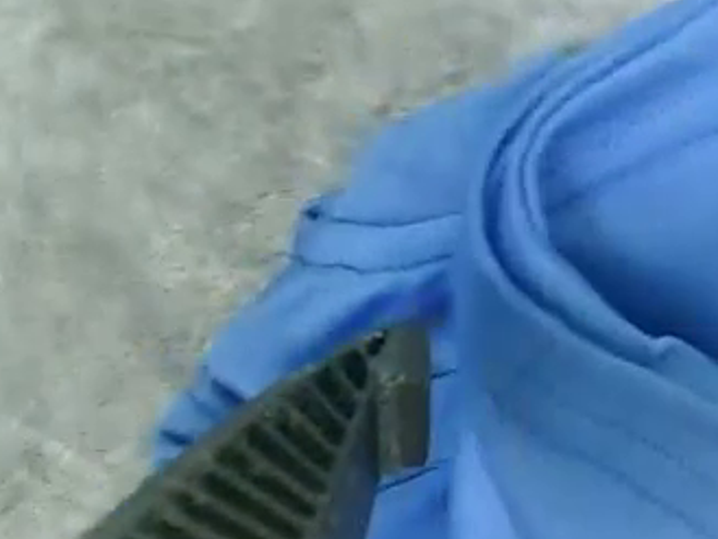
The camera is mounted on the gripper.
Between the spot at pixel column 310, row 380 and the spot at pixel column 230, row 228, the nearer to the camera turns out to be the spot at pixel column 310, row 380.
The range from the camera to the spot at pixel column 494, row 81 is 0.176m.
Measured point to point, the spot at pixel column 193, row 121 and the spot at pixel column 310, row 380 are 0.077m apart.
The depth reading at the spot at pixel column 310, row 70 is 0.178m.
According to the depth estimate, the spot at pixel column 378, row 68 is 0.178m from the camera.
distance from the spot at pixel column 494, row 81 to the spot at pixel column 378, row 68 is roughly 0.021m
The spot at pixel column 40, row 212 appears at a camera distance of 0.189m.
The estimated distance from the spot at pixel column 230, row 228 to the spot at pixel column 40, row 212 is 0.034m.
